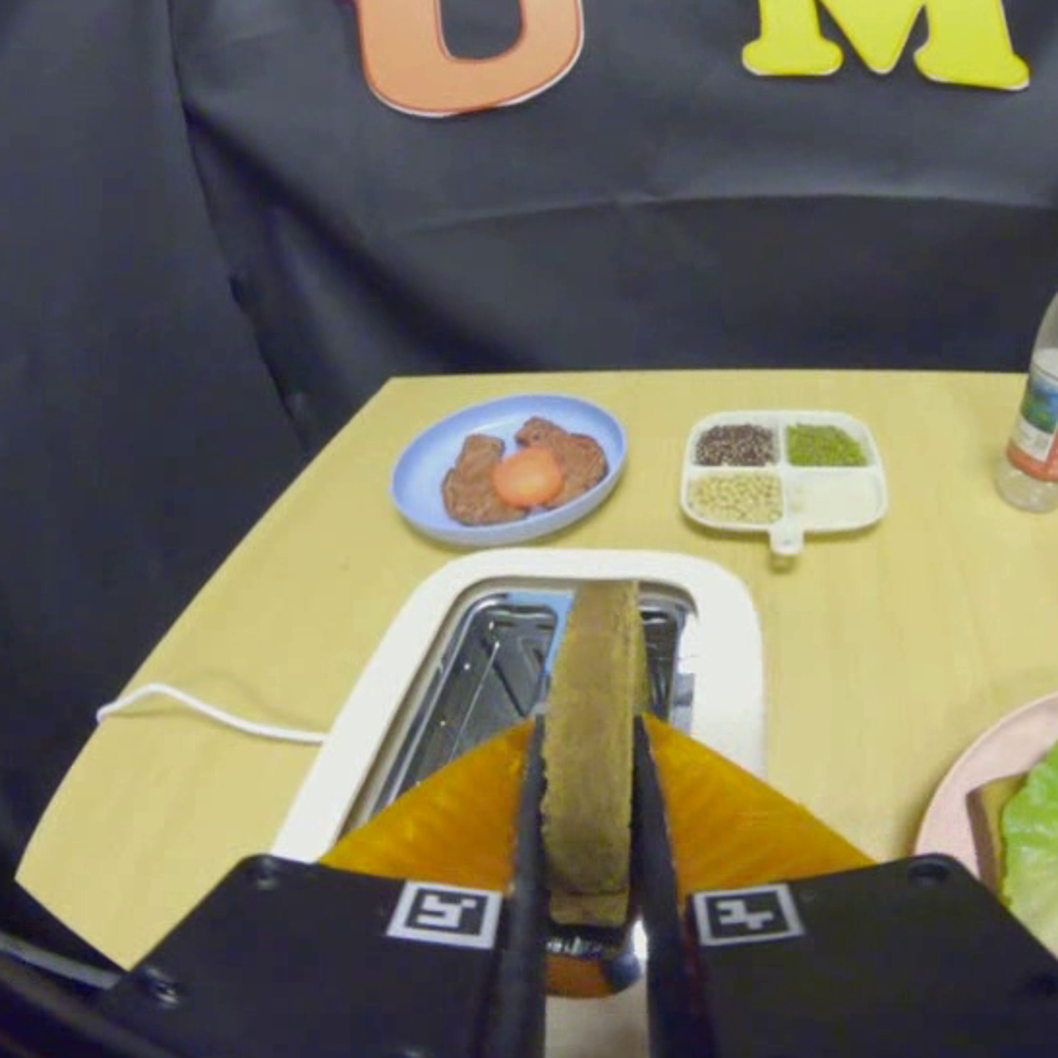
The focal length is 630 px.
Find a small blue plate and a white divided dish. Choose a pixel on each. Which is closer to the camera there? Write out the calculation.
Small blue plate: pixel (575, 414), depth: about 59.9 cm
White divided dish: pixel (834, 496), depth: about 46.0 cm
Compare the depths: 46.0 < 59.9
Answer: white divided dish
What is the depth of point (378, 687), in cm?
16.4
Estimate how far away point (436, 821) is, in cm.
8.9
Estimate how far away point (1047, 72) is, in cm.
47.2
